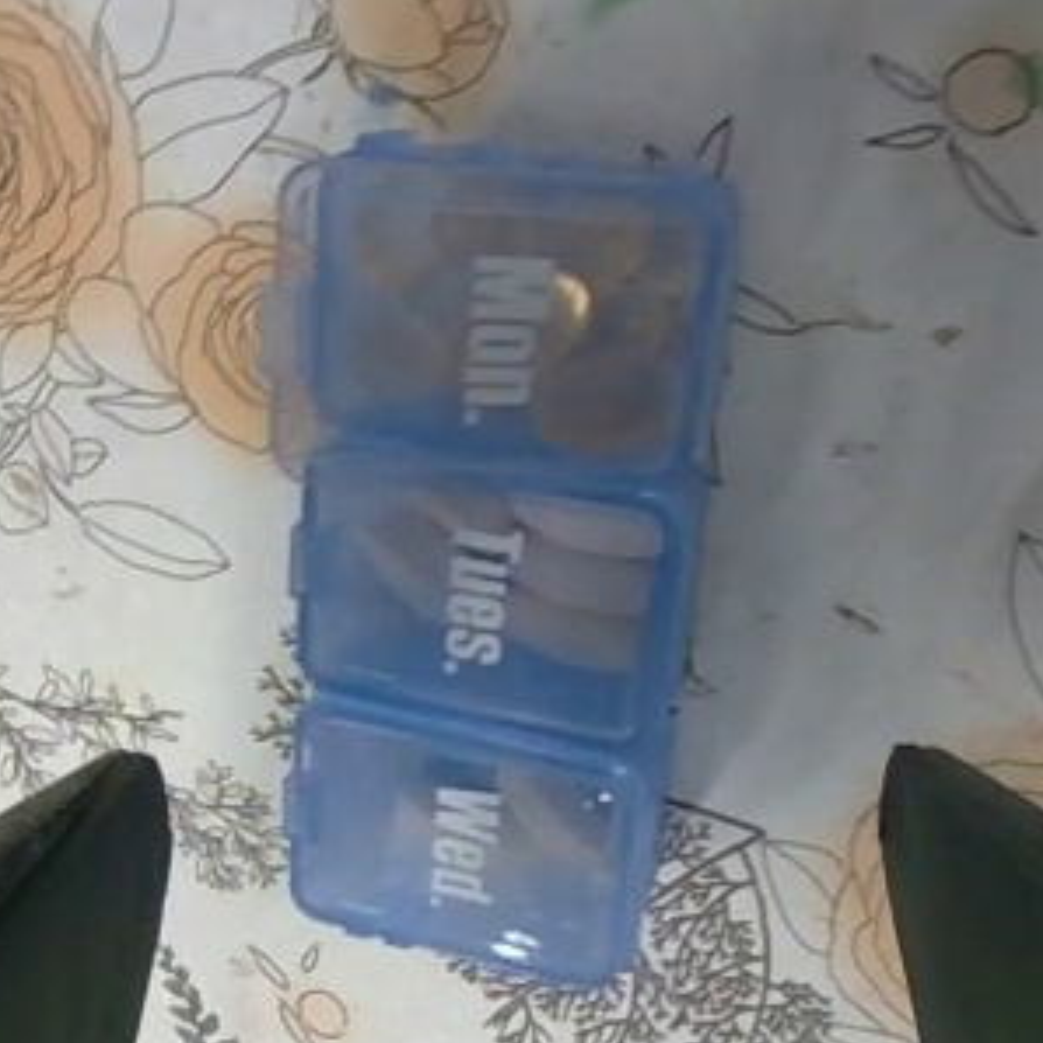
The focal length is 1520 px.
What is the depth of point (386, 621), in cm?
15.3
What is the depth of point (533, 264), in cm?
13.9
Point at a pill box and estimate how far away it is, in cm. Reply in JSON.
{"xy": [498, 316], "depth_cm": 14.1}
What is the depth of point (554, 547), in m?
0.14
